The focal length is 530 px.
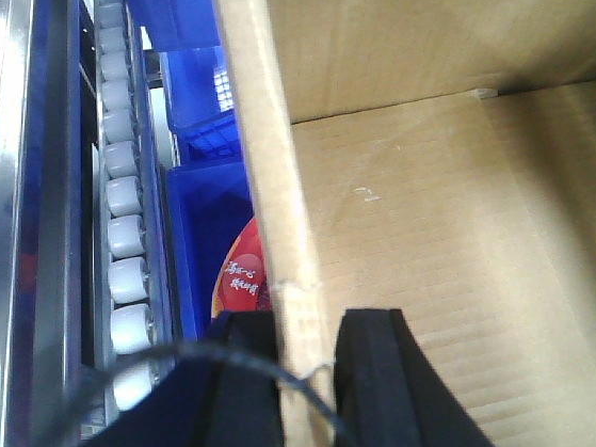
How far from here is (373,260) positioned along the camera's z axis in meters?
0.308

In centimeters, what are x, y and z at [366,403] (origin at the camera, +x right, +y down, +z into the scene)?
(1.0, 2.7, 8.2)

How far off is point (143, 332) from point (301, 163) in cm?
17.8

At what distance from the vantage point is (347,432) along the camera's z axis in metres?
0.080

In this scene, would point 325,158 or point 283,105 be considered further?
point 325,158

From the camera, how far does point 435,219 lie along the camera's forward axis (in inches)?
12.37

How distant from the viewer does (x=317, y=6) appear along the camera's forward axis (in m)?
0.230

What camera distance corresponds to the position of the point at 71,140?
0.436 m

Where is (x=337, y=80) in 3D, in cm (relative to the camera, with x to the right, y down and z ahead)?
(2.2, -8.1, 29.4)

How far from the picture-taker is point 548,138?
334mm

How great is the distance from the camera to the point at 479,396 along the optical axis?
28.6 centimetres

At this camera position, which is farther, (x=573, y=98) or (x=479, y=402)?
(x=573, y=98)

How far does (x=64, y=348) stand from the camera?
0.373m

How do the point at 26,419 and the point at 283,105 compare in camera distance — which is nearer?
the point at 283,105

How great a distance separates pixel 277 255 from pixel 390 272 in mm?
214

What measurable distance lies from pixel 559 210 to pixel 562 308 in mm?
59

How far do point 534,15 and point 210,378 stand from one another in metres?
0.268
